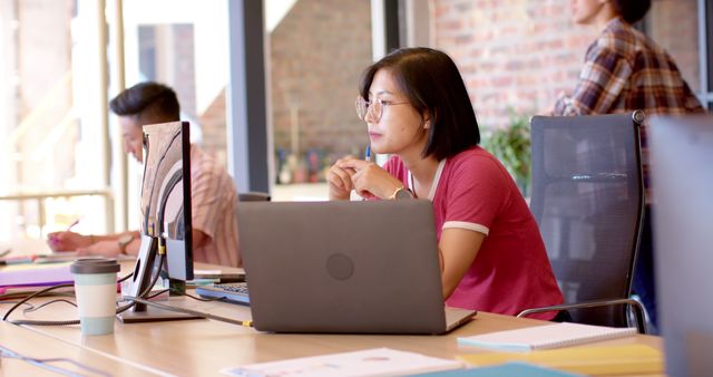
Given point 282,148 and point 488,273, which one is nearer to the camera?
point 488,273

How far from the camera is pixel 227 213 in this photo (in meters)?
3.53

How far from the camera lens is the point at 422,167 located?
252 cm

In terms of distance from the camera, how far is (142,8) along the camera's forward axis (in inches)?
279

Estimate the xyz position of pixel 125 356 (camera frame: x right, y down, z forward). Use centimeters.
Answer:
(-37, 27, 167)

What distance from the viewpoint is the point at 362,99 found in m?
2.58

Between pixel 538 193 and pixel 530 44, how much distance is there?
282cm

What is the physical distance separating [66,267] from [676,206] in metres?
1.91

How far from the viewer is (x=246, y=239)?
1797 millimetres

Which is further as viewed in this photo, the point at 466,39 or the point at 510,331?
the point at 466,39

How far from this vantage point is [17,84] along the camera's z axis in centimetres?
546

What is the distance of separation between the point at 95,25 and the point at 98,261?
12.5 feet

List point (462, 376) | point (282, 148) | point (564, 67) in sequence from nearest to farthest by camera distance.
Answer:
point (462, 376) < point (564, 67) < point (282, 148)

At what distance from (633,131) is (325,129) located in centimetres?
461

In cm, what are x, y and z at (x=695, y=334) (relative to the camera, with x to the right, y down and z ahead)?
(33, 14, 101)

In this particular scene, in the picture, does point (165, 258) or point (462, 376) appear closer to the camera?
point (462, 376)

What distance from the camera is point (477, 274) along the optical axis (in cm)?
237

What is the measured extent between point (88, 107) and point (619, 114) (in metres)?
3.69

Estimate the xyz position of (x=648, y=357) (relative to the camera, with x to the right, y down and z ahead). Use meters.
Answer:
(0.41, 0.24, 1.47)

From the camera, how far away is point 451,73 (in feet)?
8.16

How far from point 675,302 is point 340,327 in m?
0.83

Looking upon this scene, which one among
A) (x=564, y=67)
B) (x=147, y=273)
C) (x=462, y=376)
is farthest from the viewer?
(x=564, y=67)

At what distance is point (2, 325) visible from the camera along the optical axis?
2.04 metres
